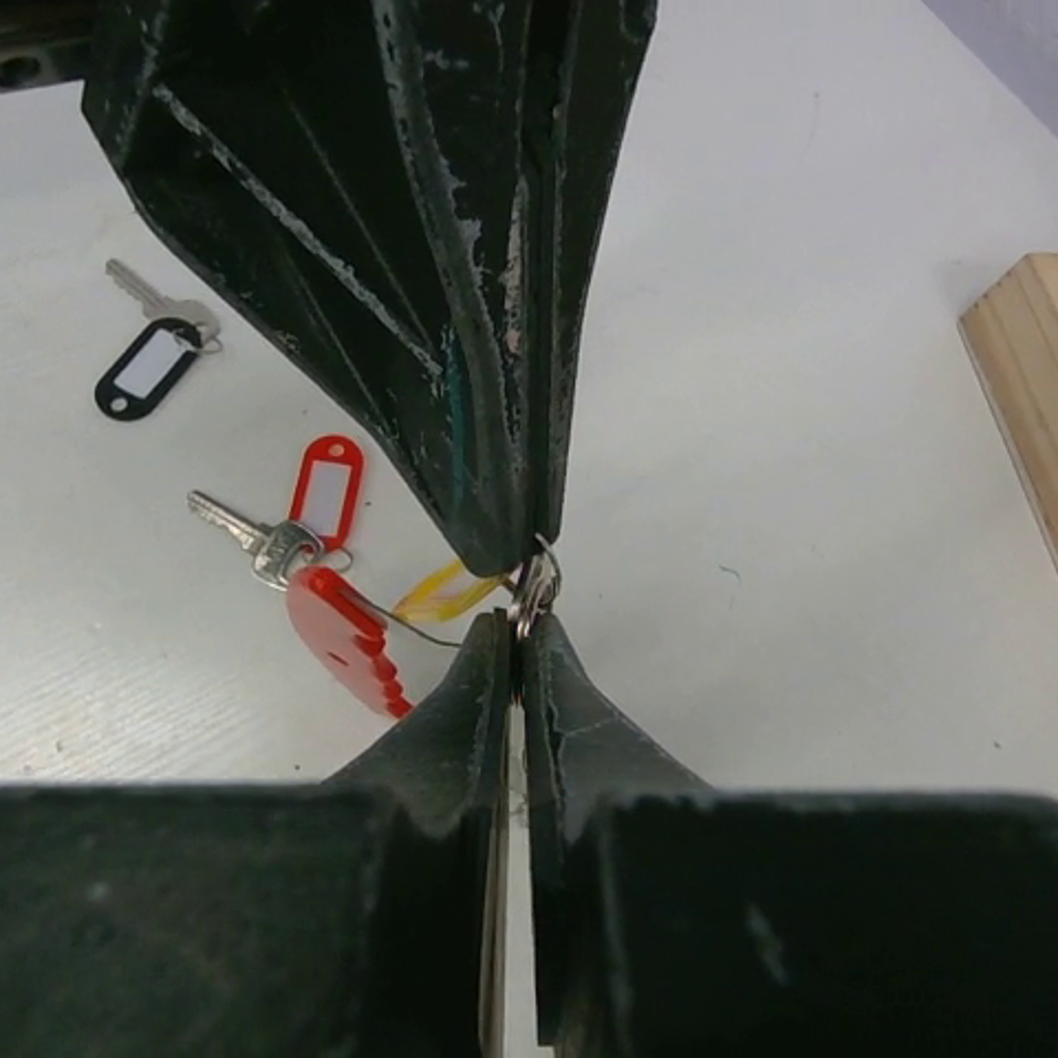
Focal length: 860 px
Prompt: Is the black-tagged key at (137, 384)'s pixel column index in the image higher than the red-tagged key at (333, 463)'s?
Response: no

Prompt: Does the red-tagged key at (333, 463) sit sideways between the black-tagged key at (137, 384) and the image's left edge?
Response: no

